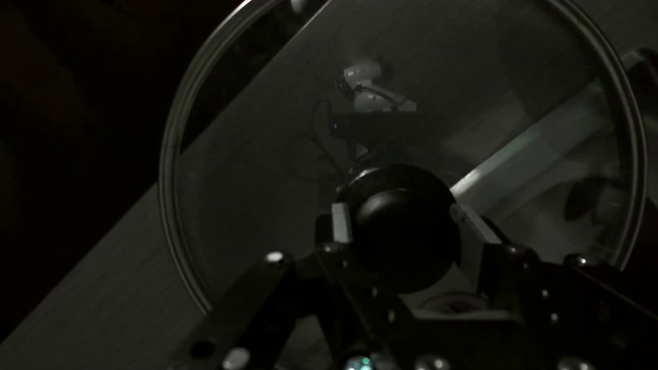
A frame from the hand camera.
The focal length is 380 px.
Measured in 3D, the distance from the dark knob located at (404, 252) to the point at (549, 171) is 10.5 cm.
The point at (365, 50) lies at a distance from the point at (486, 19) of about 6.3 cm.
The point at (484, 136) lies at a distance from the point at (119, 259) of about 23.6 cm.
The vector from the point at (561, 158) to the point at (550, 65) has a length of 4.9 cm.
